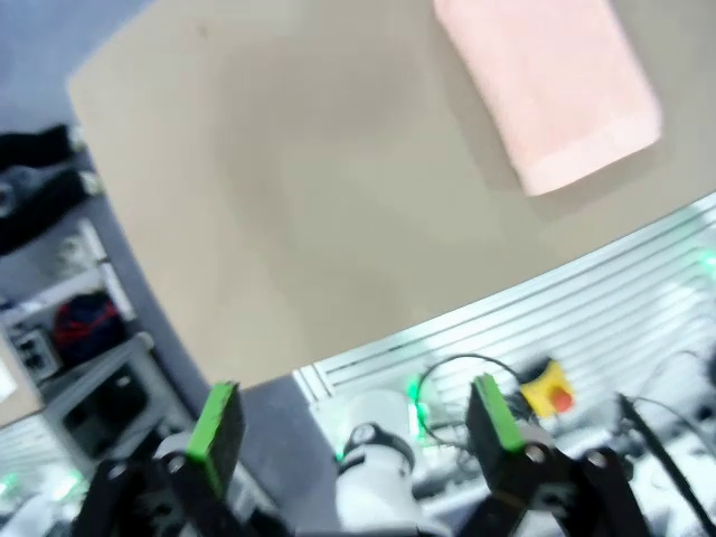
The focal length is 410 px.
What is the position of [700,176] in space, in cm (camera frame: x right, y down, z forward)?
(50.6, -14.6, 43.0)

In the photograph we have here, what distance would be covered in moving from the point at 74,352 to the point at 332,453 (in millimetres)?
1303

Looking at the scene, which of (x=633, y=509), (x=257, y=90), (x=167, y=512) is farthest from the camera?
(x=257, y=90)

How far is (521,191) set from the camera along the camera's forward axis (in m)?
0.478

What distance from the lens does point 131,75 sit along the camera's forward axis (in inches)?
19.00

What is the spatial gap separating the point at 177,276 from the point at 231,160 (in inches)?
7.61

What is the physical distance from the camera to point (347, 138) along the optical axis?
484 mm

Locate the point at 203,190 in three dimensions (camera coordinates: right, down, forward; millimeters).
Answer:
(-212, -116, 523)

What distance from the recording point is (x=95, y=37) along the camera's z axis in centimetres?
127.8

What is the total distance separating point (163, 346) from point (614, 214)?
5.697 ft

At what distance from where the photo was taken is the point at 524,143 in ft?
1.332

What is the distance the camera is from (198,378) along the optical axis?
1.704 metres

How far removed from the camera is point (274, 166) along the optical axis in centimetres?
50.4

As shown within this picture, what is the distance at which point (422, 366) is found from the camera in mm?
718

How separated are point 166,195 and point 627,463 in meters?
1.040

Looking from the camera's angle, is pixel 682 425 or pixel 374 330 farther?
pixel 682 425

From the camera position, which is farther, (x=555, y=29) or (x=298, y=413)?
(x=298, y=413)
